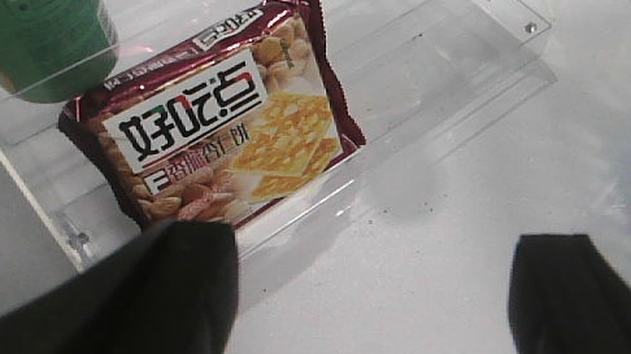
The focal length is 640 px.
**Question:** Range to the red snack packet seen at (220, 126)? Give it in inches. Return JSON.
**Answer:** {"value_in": 13.4}

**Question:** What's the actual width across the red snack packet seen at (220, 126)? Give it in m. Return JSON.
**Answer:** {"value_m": 0.136}

